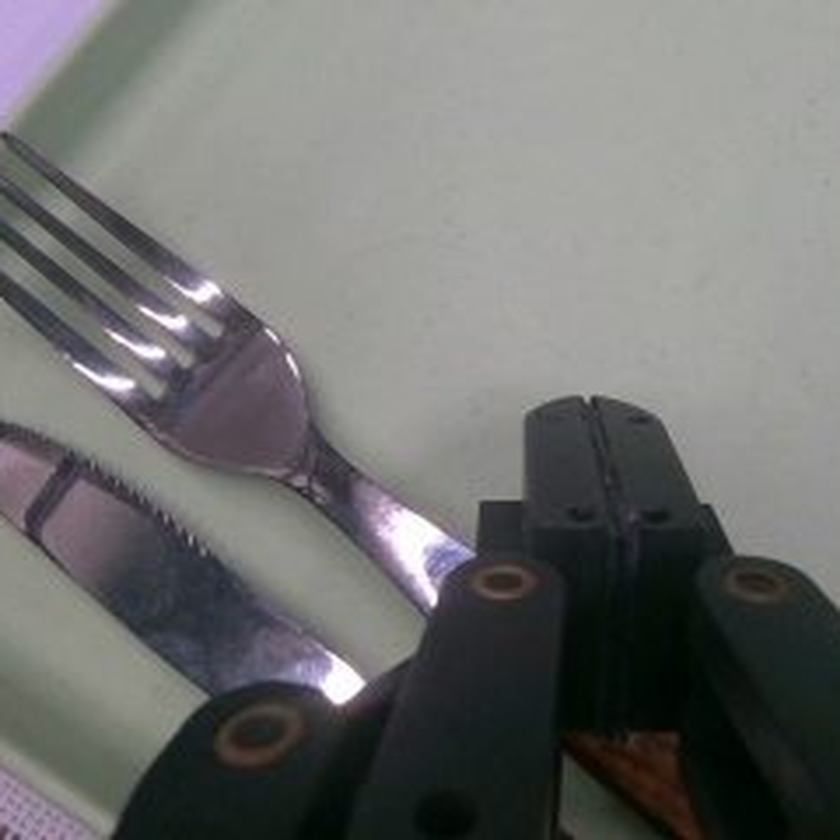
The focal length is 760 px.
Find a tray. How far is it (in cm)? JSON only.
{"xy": [831, 229], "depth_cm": 12.7}
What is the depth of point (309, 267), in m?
0.126
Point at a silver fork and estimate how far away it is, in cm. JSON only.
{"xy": [225, 414], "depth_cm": 11.8}
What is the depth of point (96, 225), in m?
0.127
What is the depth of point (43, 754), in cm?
9.7
